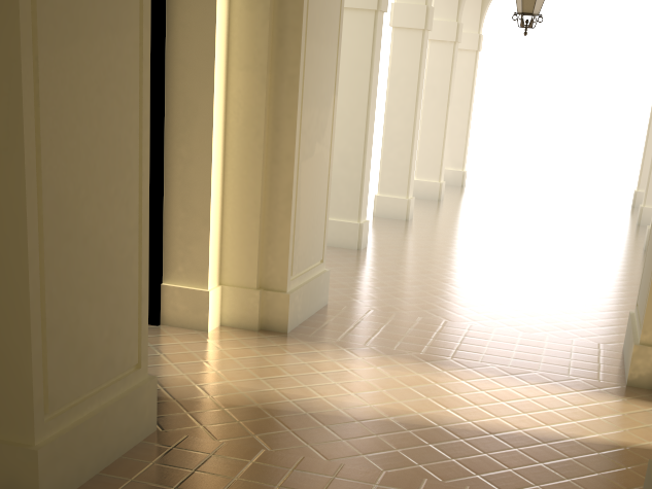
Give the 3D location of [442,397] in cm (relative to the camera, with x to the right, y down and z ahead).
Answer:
(103, 134, 784)

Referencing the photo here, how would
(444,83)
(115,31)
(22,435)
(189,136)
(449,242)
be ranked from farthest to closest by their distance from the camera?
(444,83) → (449,242) → (189,136) → (115,31) → (22,435)

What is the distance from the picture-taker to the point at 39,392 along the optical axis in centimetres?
525

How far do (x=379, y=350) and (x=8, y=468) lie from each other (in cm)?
457

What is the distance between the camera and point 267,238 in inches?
373

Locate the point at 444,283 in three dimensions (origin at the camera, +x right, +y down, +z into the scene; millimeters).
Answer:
(1654, 542, 12614)

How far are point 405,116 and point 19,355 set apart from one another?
13.6m

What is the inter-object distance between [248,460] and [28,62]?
115 inches

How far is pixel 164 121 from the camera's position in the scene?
9.14 m

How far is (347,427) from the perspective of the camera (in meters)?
6.97

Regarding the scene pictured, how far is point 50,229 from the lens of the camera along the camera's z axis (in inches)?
206

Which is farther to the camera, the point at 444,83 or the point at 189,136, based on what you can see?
the point at 444,83

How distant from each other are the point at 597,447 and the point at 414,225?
35.8ft

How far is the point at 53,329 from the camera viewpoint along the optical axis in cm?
533

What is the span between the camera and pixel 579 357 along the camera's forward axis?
9.43m

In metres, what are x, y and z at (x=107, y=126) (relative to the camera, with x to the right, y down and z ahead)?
(-1.31, -0.70, 5.74)

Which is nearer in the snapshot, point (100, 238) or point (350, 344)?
point (100, 238)

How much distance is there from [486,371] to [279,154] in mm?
2981

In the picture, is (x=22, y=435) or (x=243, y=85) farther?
(x=243, y=85)

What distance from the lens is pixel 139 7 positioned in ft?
19.8

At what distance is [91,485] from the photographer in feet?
18.7

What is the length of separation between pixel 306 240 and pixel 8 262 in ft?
16.8

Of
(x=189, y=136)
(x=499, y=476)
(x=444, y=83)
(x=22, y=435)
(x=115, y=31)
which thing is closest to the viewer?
(x=22, y=435)
